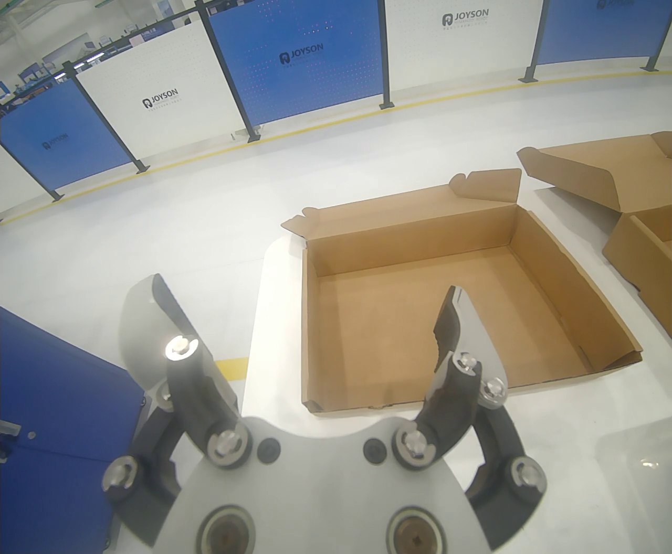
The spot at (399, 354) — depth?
12.2 inches
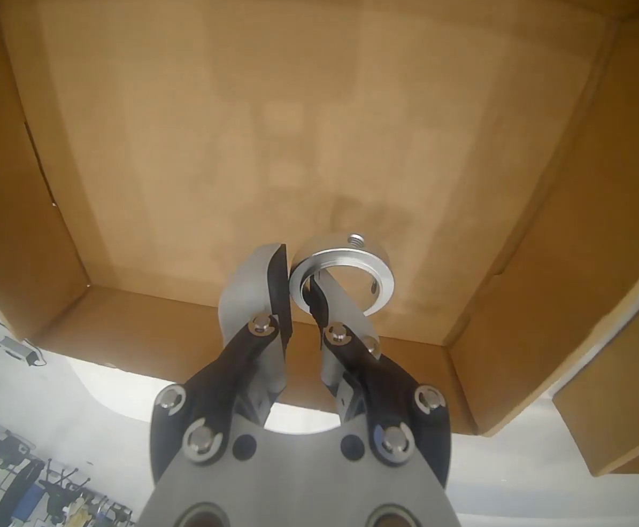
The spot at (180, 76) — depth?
4.8 inches
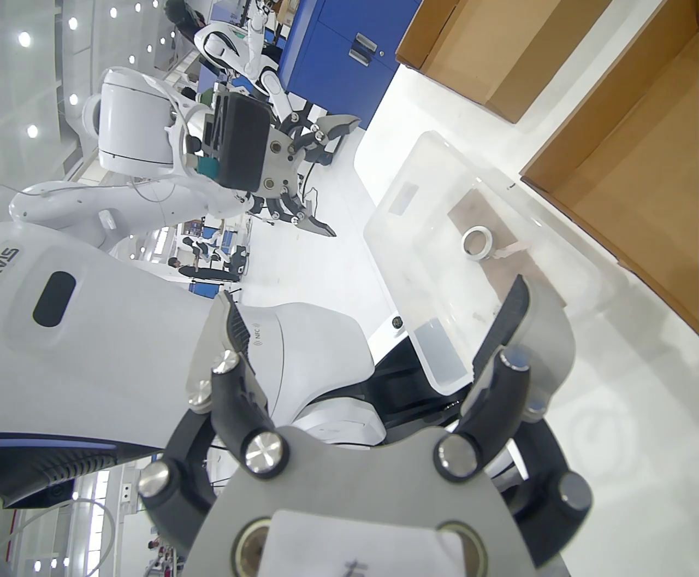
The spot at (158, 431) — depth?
11.1 inches
